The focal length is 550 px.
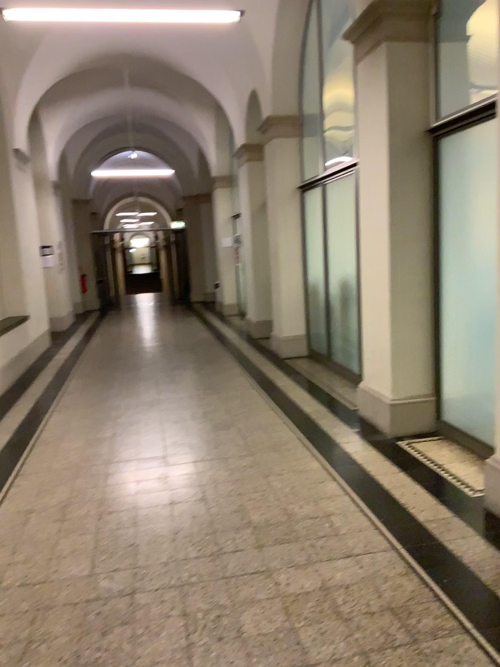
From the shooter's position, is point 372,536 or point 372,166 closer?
point 372,536

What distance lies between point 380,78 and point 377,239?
1158 millimetres

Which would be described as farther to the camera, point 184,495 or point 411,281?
point 411,281

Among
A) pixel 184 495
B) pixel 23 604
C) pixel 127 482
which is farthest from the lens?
pixel 127 482

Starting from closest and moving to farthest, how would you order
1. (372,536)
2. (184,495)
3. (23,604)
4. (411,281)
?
(23,604)
(372,536)
(184,495)
(411,281)

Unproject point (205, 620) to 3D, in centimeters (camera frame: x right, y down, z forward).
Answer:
(-17, 116, 218)

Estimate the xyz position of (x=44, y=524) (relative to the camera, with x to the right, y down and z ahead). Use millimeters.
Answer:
(-1124, 1085, 3045)

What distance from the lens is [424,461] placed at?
362 centimetres

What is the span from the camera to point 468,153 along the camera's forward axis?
3.81 metres

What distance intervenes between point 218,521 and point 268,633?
91 centimetres

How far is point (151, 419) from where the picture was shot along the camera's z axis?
15.7 ft

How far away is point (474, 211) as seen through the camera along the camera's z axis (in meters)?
3.76

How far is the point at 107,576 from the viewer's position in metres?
2.52

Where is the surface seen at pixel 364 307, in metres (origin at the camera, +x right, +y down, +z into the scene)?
(0.96, -0.16, 4.60)

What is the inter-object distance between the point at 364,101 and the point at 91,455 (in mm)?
3346

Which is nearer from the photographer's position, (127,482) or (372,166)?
(127,482)

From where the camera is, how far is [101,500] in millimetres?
3289

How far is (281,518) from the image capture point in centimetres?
296

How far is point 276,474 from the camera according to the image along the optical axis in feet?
11.6

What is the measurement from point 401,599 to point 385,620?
0.48 ft

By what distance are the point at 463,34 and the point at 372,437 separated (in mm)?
2832

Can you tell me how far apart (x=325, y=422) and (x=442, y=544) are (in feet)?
6.32

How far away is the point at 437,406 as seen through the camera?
4.24 meters
